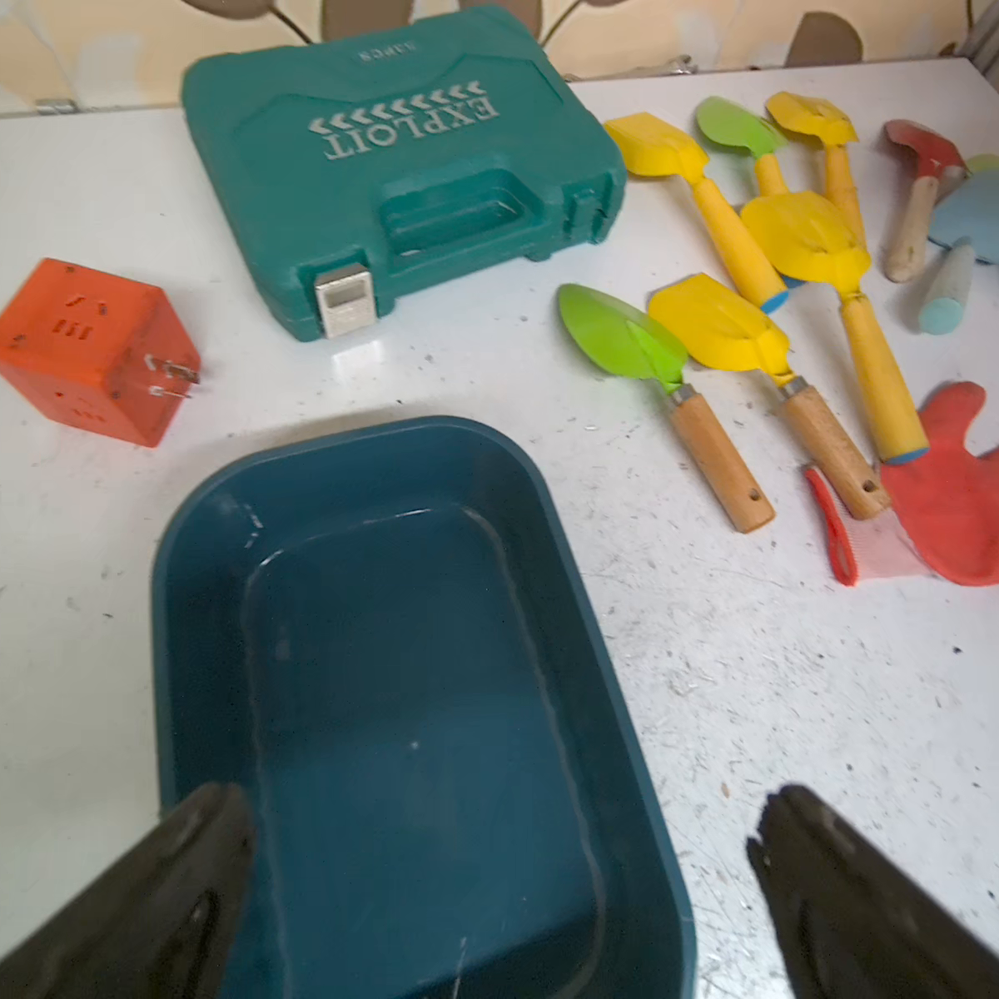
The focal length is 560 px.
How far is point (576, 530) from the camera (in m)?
0.317
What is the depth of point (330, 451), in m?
0.255
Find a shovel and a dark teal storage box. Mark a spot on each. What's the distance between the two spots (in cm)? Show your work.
Shovel: pixel (620, 338), depth ≈ 34.6 cm
Dark teal storage box: pixel (410, 154), depth ≈ 34.4 cm
Offset across the image ≈ 16.8 cm
Depth offset = 34.6 - 34.4 = 0.2 cm
Distance = √(offset across the image² + depth offset²) = √(16.8² + 0.2²) = 16.8 cm
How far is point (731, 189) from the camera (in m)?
0.451
